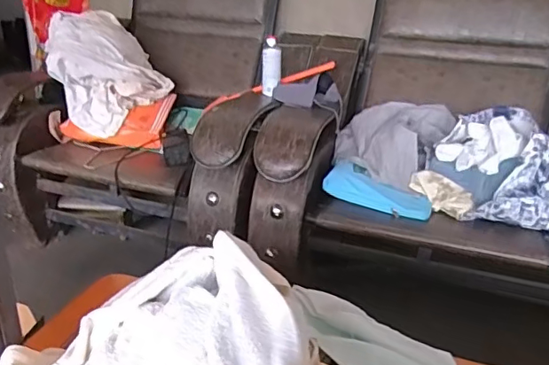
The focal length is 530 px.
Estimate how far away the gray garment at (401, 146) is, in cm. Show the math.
Endpoints: (338, 134), (449, 133)
Real size: about 30.8 cm
Size in pixels = sqrt((449 - 338)^2 + (134 - 133)^2) = 111 px
Distance from the camera = focal length * real size / size in pixels = 530 * 30.8 / 111 = 147.1 cm
